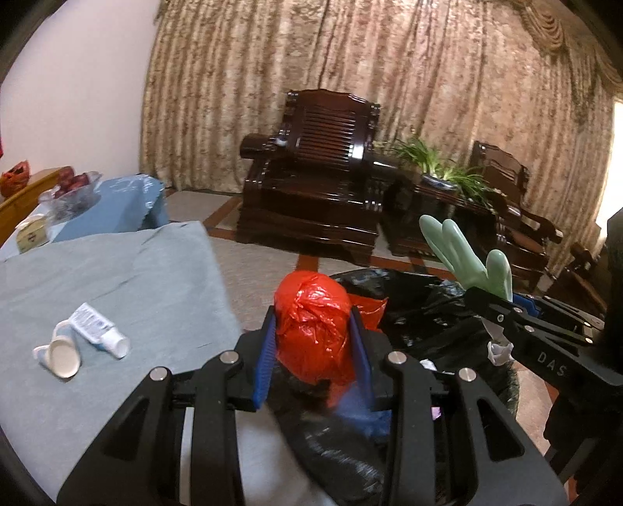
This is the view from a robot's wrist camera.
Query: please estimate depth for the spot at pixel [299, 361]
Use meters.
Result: 0.100 meters
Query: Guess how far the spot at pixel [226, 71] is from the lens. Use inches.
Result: 59.8 inches
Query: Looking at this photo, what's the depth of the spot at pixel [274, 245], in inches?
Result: 56.2 inches
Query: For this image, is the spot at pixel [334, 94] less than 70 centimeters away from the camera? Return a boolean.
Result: false
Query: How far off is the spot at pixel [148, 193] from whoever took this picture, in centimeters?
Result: 78.4 centimeters
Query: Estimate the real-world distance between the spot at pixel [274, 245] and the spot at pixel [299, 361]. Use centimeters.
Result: 135.3 centimeters
